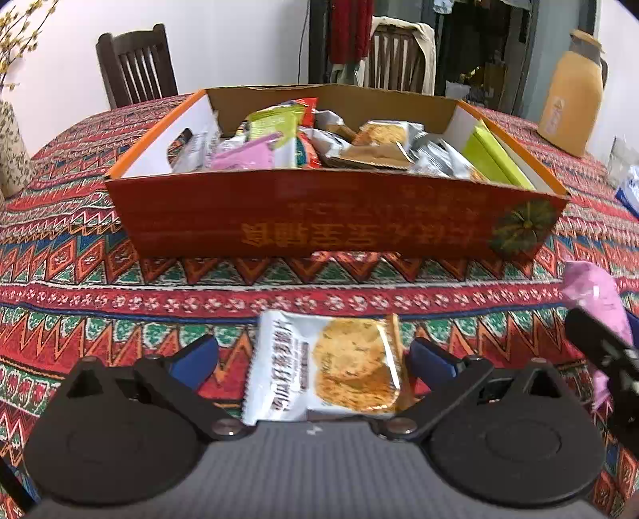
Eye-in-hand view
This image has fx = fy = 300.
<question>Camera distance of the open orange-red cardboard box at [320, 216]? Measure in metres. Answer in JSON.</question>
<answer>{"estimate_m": 0.174}</answer>
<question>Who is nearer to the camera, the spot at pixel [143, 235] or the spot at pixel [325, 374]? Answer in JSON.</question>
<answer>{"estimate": "spot at pixel [325, 374]"}</answer>
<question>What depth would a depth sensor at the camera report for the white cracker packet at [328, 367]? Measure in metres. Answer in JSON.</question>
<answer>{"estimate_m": 0.132}</answer>
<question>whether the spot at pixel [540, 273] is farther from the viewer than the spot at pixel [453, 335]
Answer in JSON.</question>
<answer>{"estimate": true}</answer>
